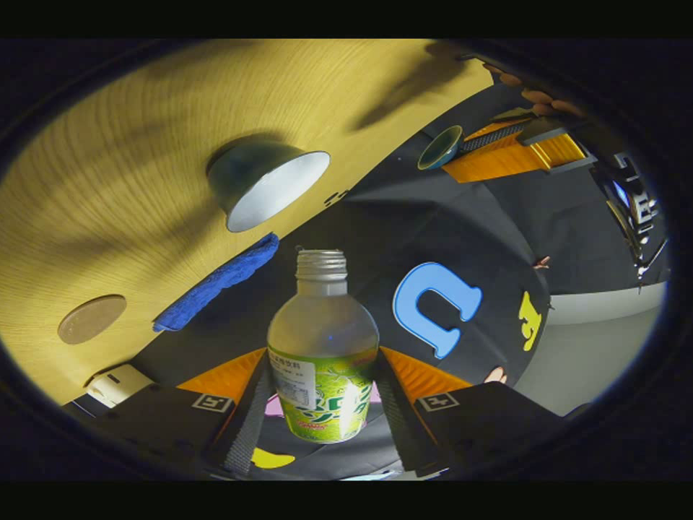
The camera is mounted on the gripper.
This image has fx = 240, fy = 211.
(1) What's the distance to the bottle at (x=323, y=347) from the camera position? Roughly is fine. Answer in a sentence.
Solution: The distance between the lens and the bottle at (x=323, y=347) is 10 centimetres.
(2) Which one's nearer, the surface at (x=426, y=261) or the surface at (x=408, y=404)? Answer in a sentence.
Solution: Of the surface at (x=426, y=261) and the surface at (x=408, y=404), the one in front from the camera's view is the surface at (x=408, y=404).
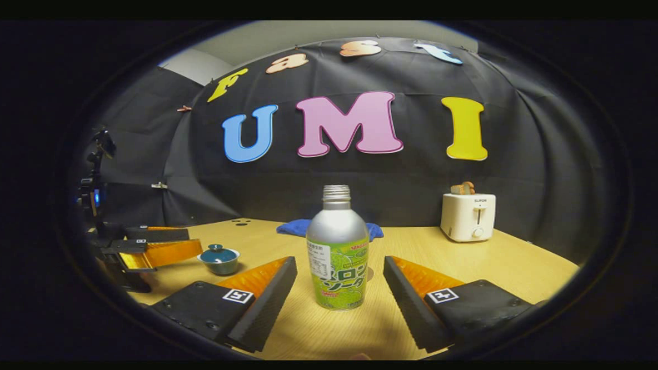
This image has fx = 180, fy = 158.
(3) What's the distance to the white toaster at (x=468, y=216) from the camera position? Roughly is fine. Answer in a sentence.
Solution: The distance between the lens and the white toaster at (x=468, y=216) is 36 centimetres.
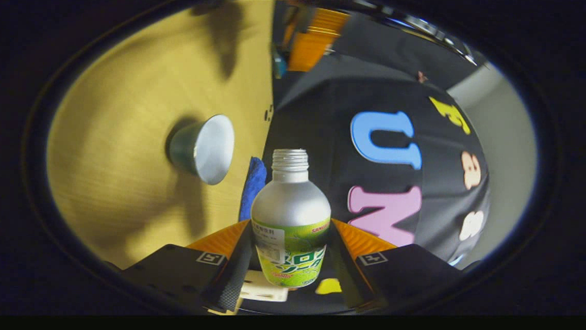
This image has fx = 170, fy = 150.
(4) What's the distance to the surface at (x=289, y=271) from the camera position? Roughly is fine. Answer in a sentence.
Solution: The distance between the lens and the surface at (x=289, y=271) is 11 centimetres.
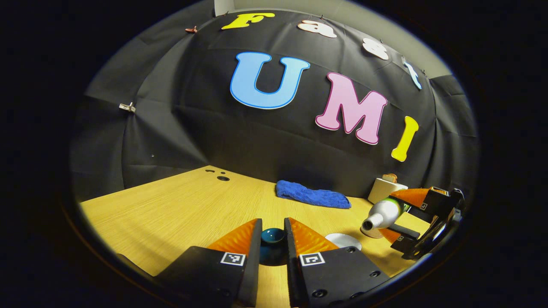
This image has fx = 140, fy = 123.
(5) What's the distance to the round teal lid at (x=272, y=235) from the camera position? Roughly is fine. Answer in a sentence.
Solution: The distance between the lens and the round teal lid at (x=272, y=235) is 12 centimetres.
